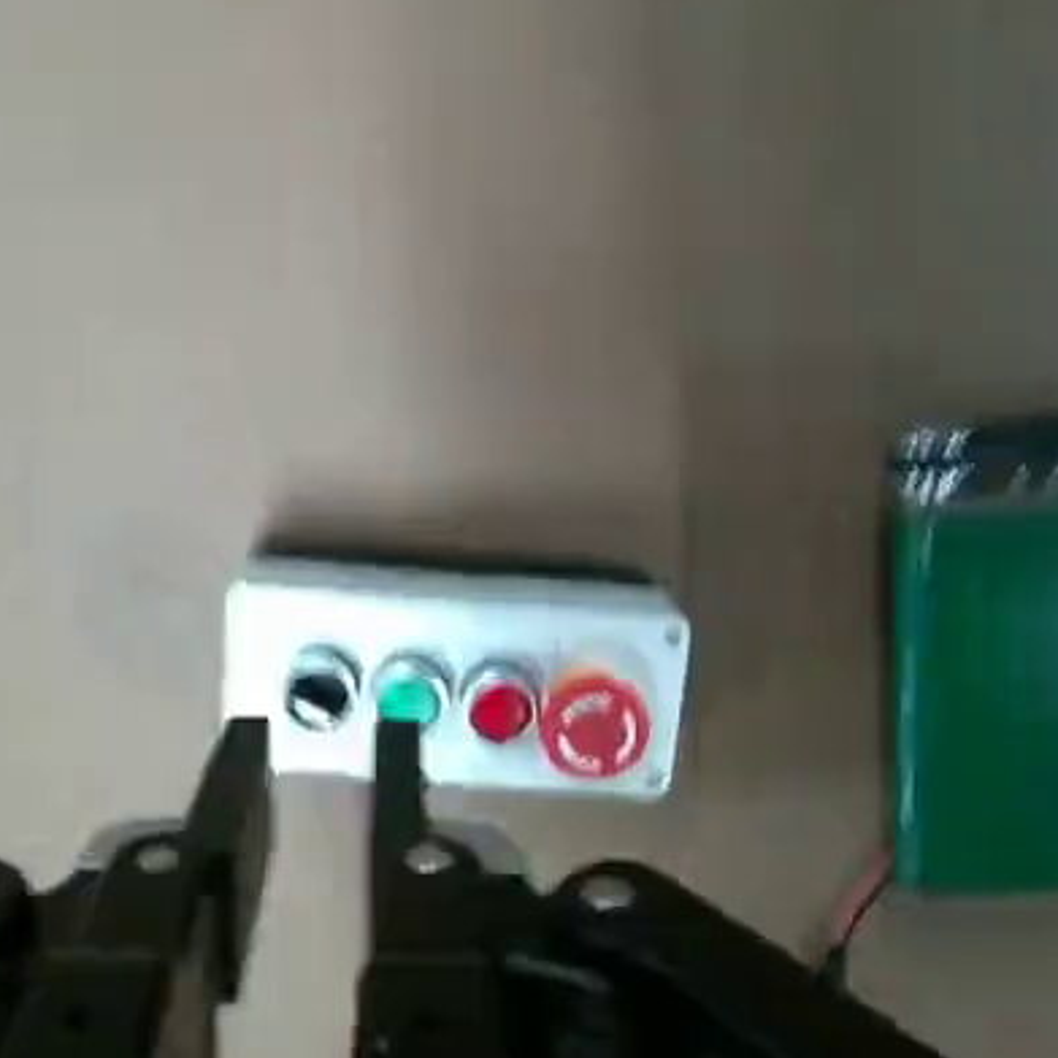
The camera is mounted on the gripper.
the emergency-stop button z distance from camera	368 mm
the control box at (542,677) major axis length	170 mm
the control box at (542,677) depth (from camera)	385 mm
